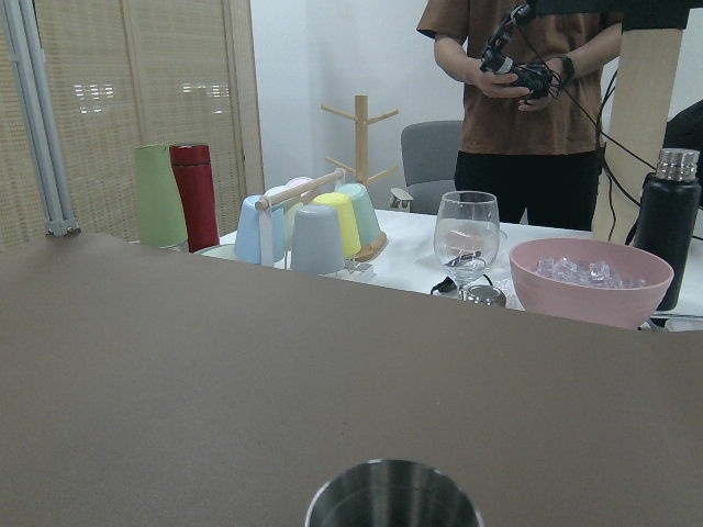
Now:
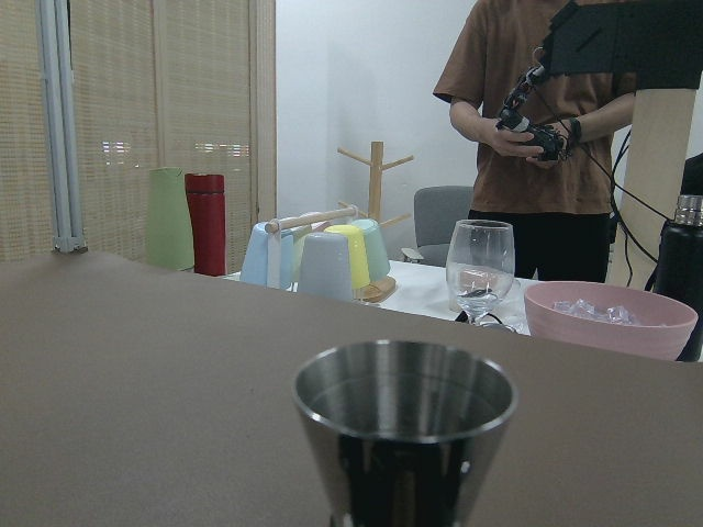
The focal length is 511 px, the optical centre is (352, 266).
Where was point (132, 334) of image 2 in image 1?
[138, 332]
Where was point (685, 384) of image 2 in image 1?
[655, 358]
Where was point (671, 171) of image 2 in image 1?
[657, 115]
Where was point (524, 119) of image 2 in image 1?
[507, 59]
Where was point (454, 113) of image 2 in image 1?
[438, 51]
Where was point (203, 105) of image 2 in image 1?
[178, 52]
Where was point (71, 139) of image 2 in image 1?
[51, 121]
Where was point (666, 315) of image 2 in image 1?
[644, 271]
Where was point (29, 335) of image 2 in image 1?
[40, 340]
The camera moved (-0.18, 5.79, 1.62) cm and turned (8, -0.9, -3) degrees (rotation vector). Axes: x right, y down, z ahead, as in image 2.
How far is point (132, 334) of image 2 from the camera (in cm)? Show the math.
Match in image 1: (138, 332)
Lens distortion: small
Corrected for the turn = (138, 332) rotated by (-8, 0.9, 3) degrees = (137, 394)
Shift in y = 394 − 334 = 60 px
Pixels from centre = 394 − 266 = 128 px
Depth = (focal length × move down − pixels from centre × move ahead) / shift = (511 × 5.79 − 128 × 1.62) / 60 = (2958.69 − 207.36) / 60 = 2751.33 / 60 = 45.9 cm
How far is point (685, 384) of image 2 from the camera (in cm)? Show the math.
Match in image 1: (655, 358)
Lens distortion: small
Corrected for the turn = (655, 358) rotated by (-8, 0.9, 3) degrees = (671, 452)
Shift in y = 452 − 384 = 68 px
Pixels from centre = 452 − 266 = 186 px
Depth = (focal length × move down − pixels from centre × move ahead) / shift = (511 × 5.79 − 186 × 1.62) / 68 = (2958.69 − 301.32) / 68 = 2657.37 / 68 = 39.1 cm
